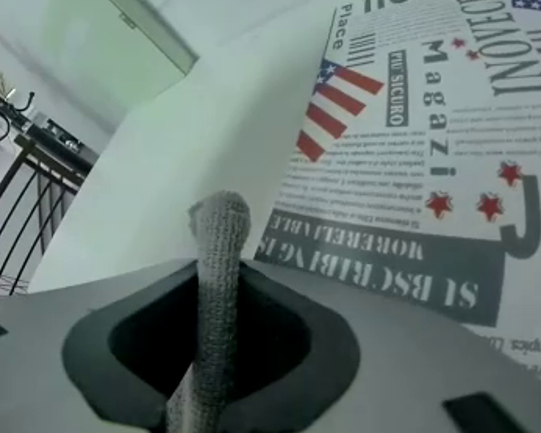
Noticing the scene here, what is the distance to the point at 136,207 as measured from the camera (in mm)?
291

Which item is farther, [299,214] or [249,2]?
[249,2]

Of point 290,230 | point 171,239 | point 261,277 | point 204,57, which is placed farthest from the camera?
point 204,57

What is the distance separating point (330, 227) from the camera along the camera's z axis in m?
0.107

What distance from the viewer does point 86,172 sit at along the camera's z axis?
750mm

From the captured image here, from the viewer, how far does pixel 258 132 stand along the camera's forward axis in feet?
0.723

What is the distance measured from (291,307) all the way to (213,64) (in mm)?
418

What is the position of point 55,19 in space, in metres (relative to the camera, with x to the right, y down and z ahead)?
(-0.448, -0.396, 0.251)

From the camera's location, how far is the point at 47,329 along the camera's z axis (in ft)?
0.154

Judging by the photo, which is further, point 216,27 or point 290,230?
point 216,27

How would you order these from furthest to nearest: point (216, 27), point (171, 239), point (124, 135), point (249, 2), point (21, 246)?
point (21, 246)
point (124, 135)
point (216, 27)
point (249, 2)
point (171, 239)

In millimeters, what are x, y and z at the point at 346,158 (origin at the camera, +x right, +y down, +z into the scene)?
(38, -27, 116)

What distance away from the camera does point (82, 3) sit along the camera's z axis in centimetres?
22.9

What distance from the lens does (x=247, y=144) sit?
0.729 feet

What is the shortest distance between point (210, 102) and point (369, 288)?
1.006 feet

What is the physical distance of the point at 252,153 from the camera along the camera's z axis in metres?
0.213

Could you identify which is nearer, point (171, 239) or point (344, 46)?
point (344, 46)

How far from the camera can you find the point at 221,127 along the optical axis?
260mm

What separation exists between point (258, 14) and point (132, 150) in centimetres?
34.6

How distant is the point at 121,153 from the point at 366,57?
1.540 feet

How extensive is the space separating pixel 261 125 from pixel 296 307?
0.610 ft

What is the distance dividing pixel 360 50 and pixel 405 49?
0.032 metres

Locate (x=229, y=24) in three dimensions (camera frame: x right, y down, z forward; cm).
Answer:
(-6.2, -34.4, 33.1)
